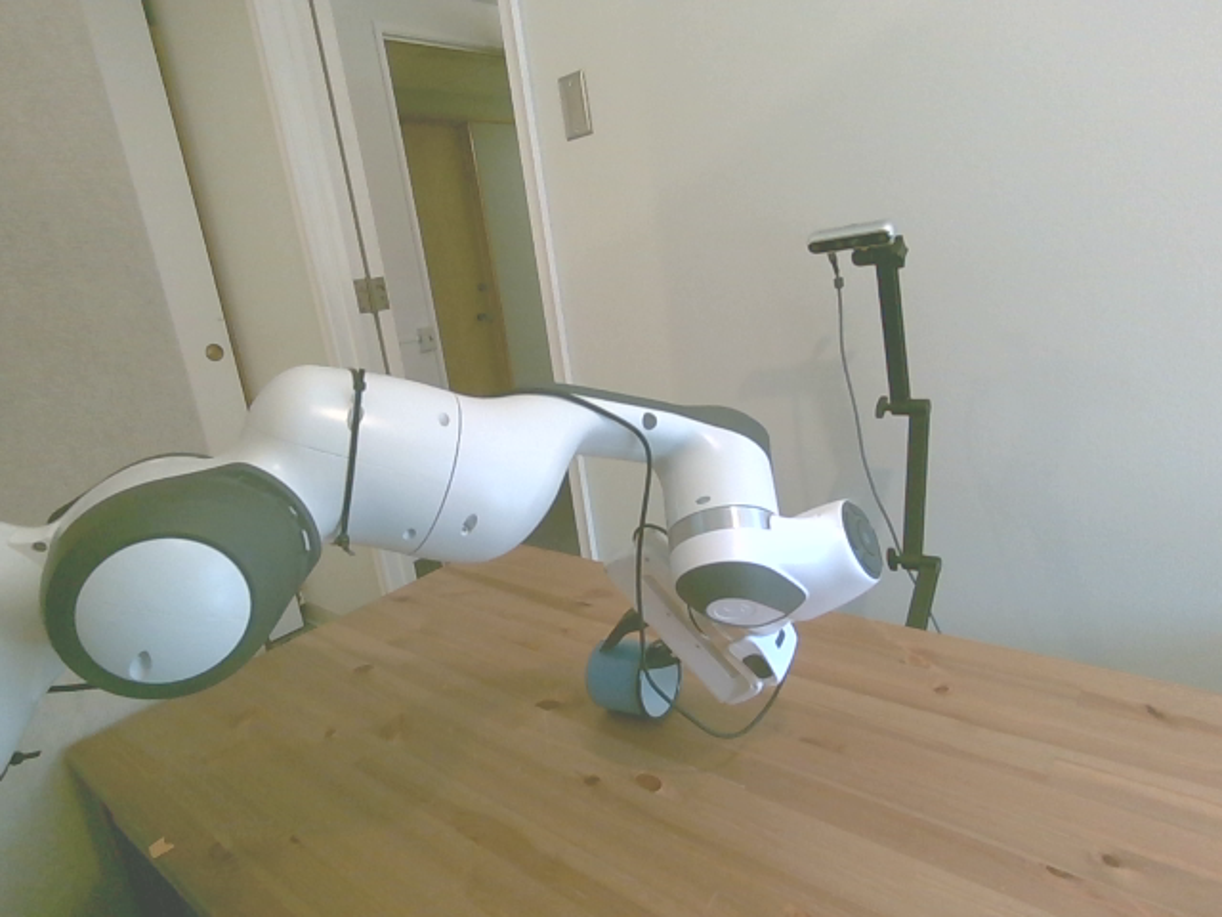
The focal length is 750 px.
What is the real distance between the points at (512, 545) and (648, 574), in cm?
28.4
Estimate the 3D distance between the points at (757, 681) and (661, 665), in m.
0.118
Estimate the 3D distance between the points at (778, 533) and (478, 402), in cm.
25.7
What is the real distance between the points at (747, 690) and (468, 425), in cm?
44.1
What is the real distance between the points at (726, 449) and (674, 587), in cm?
11.8
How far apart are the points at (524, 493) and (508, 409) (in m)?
0.059
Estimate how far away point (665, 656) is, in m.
0.783
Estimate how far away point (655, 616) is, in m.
0.750
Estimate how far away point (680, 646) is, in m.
0.754
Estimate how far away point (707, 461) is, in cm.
60.3
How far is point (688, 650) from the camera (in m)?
0.751
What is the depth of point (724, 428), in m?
0.617
